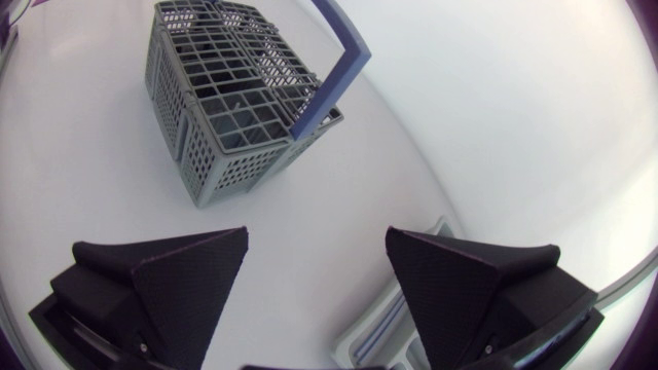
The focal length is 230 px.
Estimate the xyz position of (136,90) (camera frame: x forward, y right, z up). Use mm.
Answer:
(226, -244, 110)

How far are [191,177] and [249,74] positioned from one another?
111 mm

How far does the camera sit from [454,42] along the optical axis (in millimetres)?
472

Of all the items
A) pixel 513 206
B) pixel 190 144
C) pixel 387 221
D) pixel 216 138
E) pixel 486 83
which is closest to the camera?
pixel 216 138

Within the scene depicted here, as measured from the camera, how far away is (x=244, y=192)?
0.268 meters

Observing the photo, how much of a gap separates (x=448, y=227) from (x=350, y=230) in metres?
0.238

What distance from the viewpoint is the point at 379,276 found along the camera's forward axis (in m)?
0.330

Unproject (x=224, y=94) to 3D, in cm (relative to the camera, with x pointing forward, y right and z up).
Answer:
(16.3, -7.3, 6.1)

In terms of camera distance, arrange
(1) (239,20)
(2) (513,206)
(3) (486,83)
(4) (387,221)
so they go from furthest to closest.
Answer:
(2) (513,206) > (3) (486,83) > (4) (387,221) > (1) (239,20)

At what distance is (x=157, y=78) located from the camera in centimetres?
19.6

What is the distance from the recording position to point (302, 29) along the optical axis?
58.5cm

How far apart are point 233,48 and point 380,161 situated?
0.369m

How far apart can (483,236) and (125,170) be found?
2.820 ft

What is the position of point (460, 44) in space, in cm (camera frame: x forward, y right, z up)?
(46.6, 37.0, 33.9)

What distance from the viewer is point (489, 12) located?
37.2 cm

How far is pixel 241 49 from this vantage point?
196 millimetres

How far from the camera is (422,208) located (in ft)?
1.646

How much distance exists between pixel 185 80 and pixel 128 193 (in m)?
0.136

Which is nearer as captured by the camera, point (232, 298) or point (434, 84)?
point (232, 298)

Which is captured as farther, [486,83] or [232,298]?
[486,83]

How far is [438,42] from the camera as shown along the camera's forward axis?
1.643ft

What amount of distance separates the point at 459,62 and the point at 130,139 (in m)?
0.701
